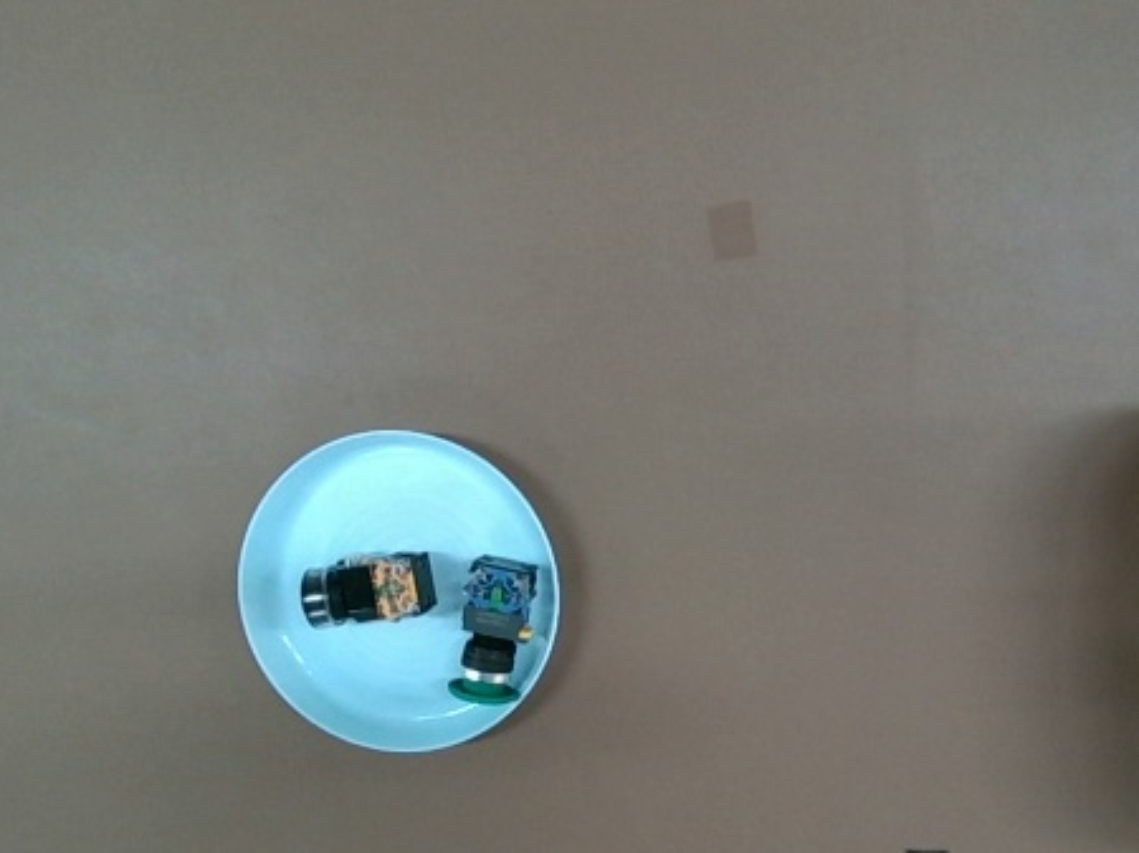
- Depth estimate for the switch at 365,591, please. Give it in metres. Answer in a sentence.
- From the viewpoint of this photo, the switch at 365,591 is 0.547 metres away.
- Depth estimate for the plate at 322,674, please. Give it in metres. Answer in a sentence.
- From the viewpoint of this photo, the plate at 322,674 is 0.583 metres away.
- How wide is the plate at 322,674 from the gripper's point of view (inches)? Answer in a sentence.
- Side to side, the width of the plate at 322,674 is about 7.4 inches.
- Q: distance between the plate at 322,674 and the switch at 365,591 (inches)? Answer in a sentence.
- The switch at 365,591 lies at a distance from the plate at 322,674 of about 2.9 inches.
